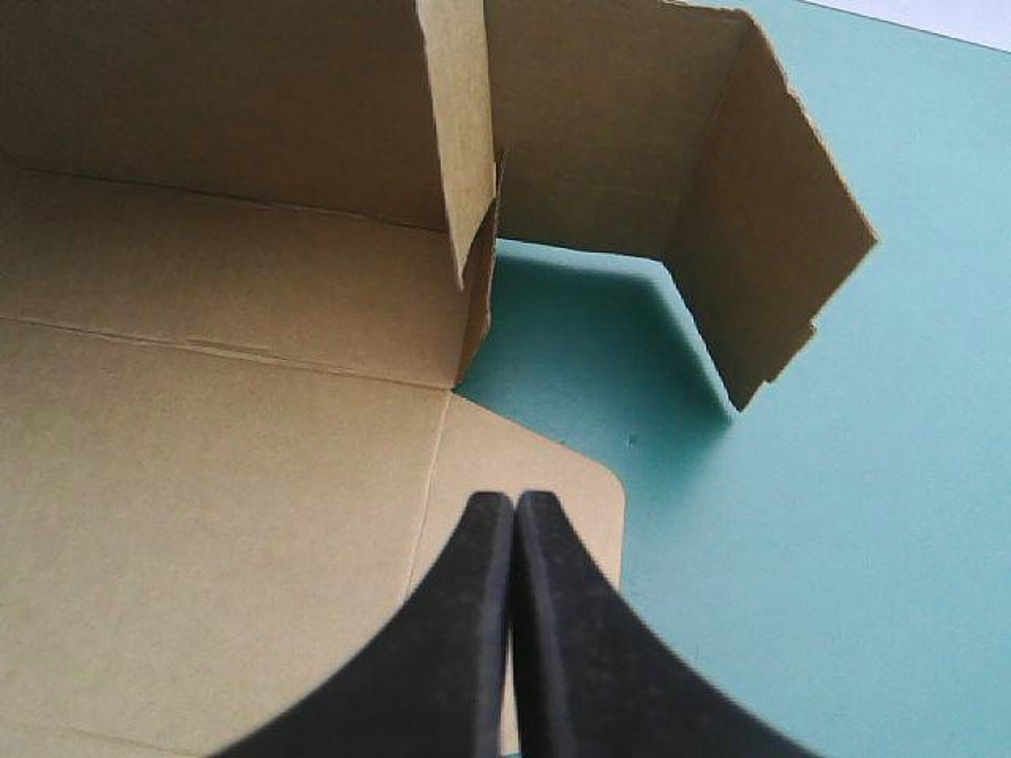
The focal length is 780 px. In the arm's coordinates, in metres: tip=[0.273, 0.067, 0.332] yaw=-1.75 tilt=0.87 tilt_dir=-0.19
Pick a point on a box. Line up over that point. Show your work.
Box: at (255, 212)
Where the gripper would land: (488, 693)
Error right in the picture ≈ -0.141 m
Error up in the picture ≈ 0.250 m
Picture right, in the arm's axes = (cos(yaw), sin(yaw)) = (cos(-1.75), sin(-1.75)) = (-0.178, -0.984)
Picture up, in the arm's axes = (-sin(yaw), cos(yaw)) = (0.984, -0.178)
Move = error right * picture right + error up * picture up = -0.141 * (-0.178, -0.984) + 0.250 * (0.984, -0.178) = (0.271, 0.094) m
New position = tip + move = (0.273, 0.067) + (0.271, 0.094) = (0.544, 0.161) m
Length of the move = sqrt(0.271^2 + 0.094^2) = 0.287 m
Already lined up (within 0.02 m)? 0.287 >= 0.02, so no
